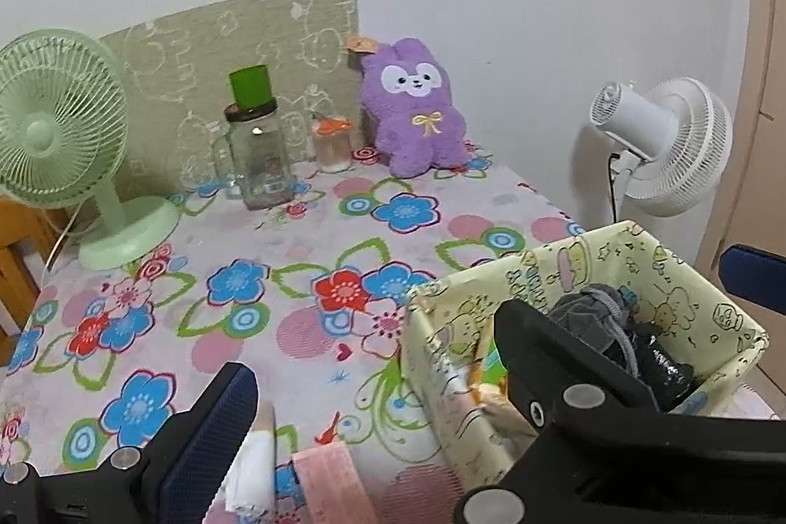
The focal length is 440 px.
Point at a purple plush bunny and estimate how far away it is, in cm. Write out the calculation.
Location: (407, 95)
Edges: (376, 120), (450, 95)
Size in pixels = sqrt((450 - 376)^2 + (120 - 95)^2) = 78 px
Real size ≈ 11.4 cm
Distance from the camera = focal length * real size / size in pixels = 440 * 11.4 / 78 = 64.3 cm
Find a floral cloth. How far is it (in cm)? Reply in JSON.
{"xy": [297, 294], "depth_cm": 41.3}
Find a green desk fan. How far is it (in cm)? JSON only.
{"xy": [76, 98], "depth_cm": 33.0}
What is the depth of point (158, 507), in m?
0.06
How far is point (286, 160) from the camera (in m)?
0.55
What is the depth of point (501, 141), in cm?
81.6
